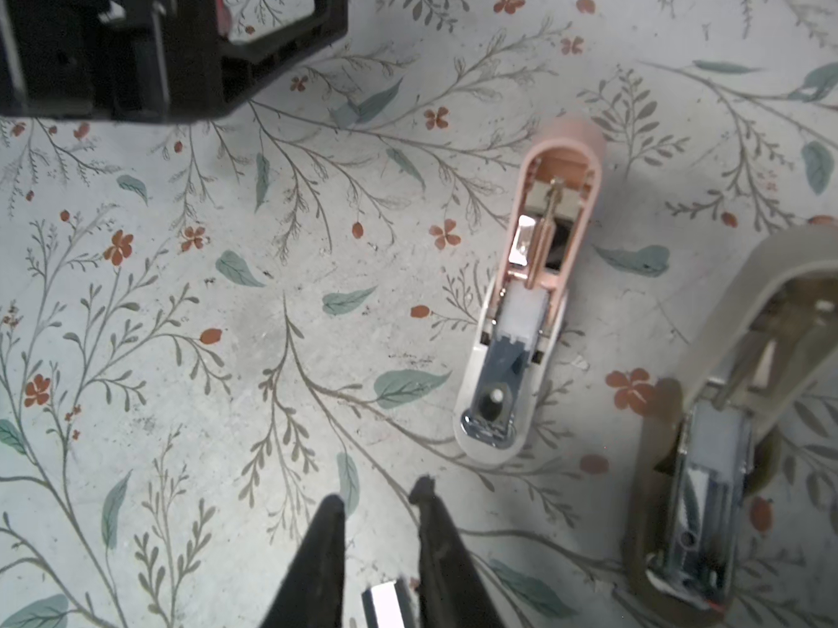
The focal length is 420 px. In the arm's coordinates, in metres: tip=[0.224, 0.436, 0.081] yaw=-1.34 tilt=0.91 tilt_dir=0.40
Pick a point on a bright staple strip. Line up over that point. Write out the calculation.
Bright staple strip: at (389, 620)
Going straight down, the gripper lands at: (416, 502)
Error right in the picture ≈ -0.011 m
Error up in the picture ≈ -0.035 m
Picture right, in the arm's axes = (cos(yaw), sin(yaw)) = (cos(-1.34), sin(-1.34)) = (0.229, -0.973)
Picture up, in the arm's axes = (-sin(yaw), cos(yaw)) = (0.973, 0.229)
Move = error right × picture right + error up × picture up = -0.011 × (0.229, -0.973) + (-0.035) × (0.973, 0.229) = (-0.037, 0.003) m
Target = tip + move = (0.224, 0.436) + (-0.037, 0.003) = (0.187, 0.439) m
Distance to move = √((-0.037)² + 0.003²) = 0.037 m
Lined up already (within 0.02 m)? 0.037 ≥ 0.02, so no
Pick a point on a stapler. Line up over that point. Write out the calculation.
Stapler: at (517, 304)
Going straight down, the gripper lands at: (416, 502)
Error right in the picture ≈ 0.043 m
Error up in the picture ≈ 0.061 m
Picture right, in the arm's axes = (cos(yaw), sin(yaw)) = (cos(-1.34), sin(-1.34)) = (0.229, -0.973)
Picture up, in the arm's axes = (-sin(yaw), cos(yaw)) = (0.973, 0.229)
Move = error right × picture right + error up × picture up = 0.043 × (0.229, -0.973) + 0.061 × (0.973, 0.229) = (0.069, -0.028) m
Target = tip + move = (0.224, 0.436) + (0.069, -0.028) = (0.293, 0.408) m
Distance to move = √(0.069² + (-0.028)²) = 0.074 m
Lined up already (within 0.02 m)? 0.074 ≥ 0.02, so no
